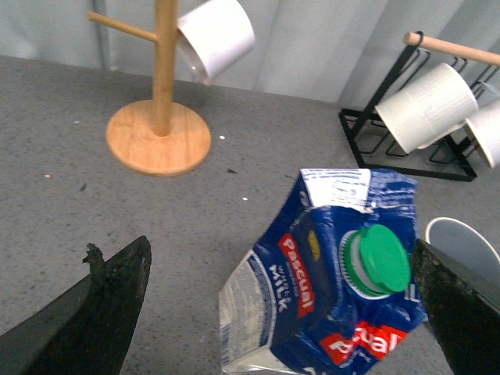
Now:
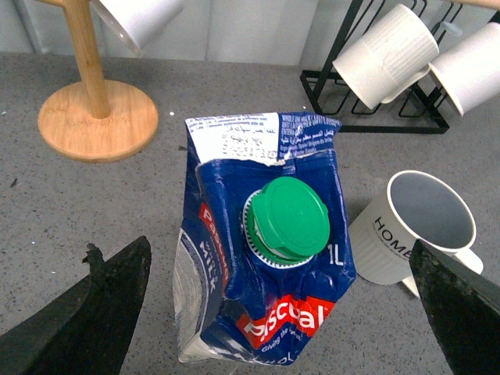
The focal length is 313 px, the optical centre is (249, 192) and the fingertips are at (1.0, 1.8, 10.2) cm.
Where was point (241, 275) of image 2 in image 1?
[345, 302]
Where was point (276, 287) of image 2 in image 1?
[359, 314]
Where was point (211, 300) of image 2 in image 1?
[281, 318]
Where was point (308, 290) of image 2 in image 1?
[384, 319]
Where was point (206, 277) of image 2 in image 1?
[273, 297]
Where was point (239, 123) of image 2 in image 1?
[342, 176]
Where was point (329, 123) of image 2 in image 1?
[409, 182]
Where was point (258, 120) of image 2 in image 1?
[355, 175]
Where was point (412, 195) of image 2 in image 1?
[446, 240]
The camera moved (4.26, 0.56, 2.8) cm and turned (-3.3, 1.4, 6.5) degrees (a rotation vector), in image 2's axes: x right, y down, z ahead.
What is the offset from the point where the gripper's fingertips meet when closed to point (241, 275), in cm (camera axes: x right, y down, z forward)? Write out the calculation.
In image 1: (345, 302)
Lens distortion: small
Corrected for the turn = (345, 302) rotated by (3.3, -1.4, -6.5) degrees = (346, 271)
Parallax in x = 346 - 241 = 105 px
Pixels from centre = 346 - 249 = 97 px
Depth = (focal length × move right - pixels from centre × move ahead) / parallax = (313 × 4.26 - 97 × 2.8) / 105 = (1333.38 - 271.6) / 105 = 1061.78 / 105 = 10.1 cm
Right of the camera = (x - centre x) × depth / focal length = (241 - 249) × 10.1 / 313 = -0.3 cm
Down from the camera = (y - centre y) × depth / focal length = (275 - 192) × 10.1 / 313 = 2.7 cm
From the fingertips = (right, down, depth) - fingertips = (-0.3, 2.7, 10.1) - (1.0, 1.8, 10.2) = (-1.3, 0.9, -0.1) cm
Would the fingertips close on that exact spot? yes
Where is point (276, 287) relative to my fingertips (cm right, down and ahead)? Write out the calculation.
In image 1: (359, 314)
Lens distortion: small
Corrected for the turn = (359, 314) rotated by (3.3, -1.4, -6.5) degrees = (360, 280)
Parallax in x = 360 - 276 = 84 px
Pixels from centre = 360 - 249 = 111 px
Depth = (focal length × move right - pixels from centre × move ahead) / parallax = (313 × 4.26 - 111 × 2.8) / 84 = (1333.38 - 310.8) / 84 = 1022.58 / 84 = 12.2 cm
Right of the camera = (x - centre x) × depth / focal length = (276 - 249) × 12.2 / 313 = 1.1 cm
Down from the camera = (y - centre y) × depth / focal length = (287 - 192) × 12.2 / 313 = 3.7 cm
From the fingertips = (right, down, depth) - fingertips = (1.1, 3.7, 12.2) - (1.0, 1.8, 10.2) = (0.1, 1.9, 2.0) cm
Would the fingertips close on that exact spot? no
